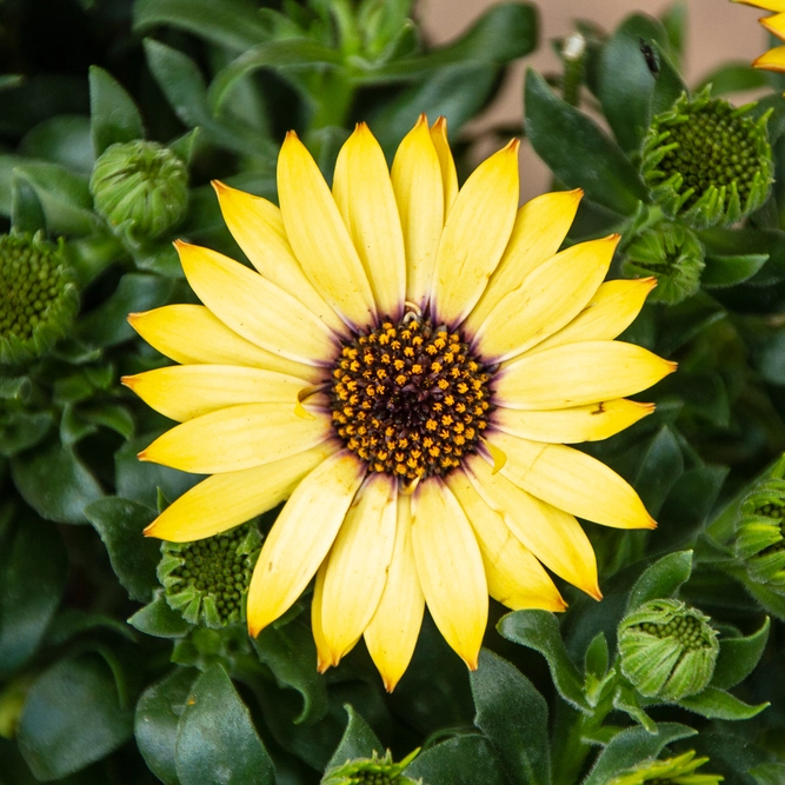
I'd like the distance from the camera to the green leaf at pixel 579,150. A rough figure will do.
7 in
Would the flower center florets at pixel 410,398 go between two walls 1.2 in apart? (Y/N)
Y
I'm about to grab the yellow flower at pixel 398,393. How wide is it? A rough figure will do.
2 in
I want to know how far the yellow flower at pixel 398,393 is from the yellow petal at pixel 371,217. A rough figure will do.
1 in
